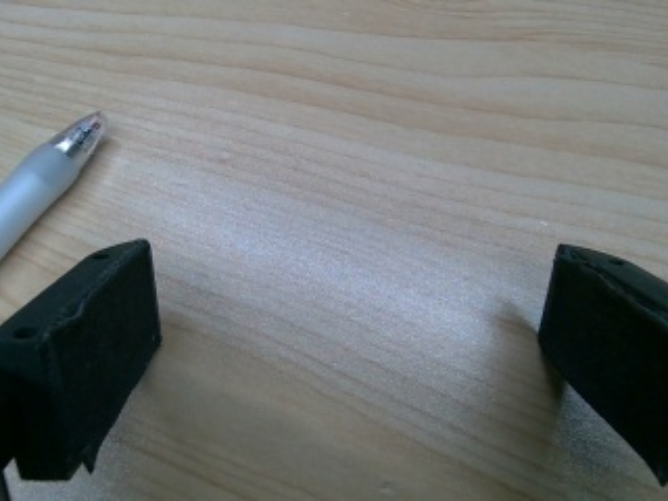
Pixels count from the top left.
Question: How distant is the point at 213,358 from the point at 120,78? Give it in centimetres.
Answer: approx 9.1 cm

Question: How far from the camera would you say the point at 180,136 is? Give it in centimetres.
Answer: 12.2 cm from the camera.

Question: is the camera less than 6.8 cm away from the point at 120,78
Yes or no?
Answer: no

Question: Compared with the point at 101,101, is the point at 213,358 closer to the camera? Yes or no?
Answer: yes

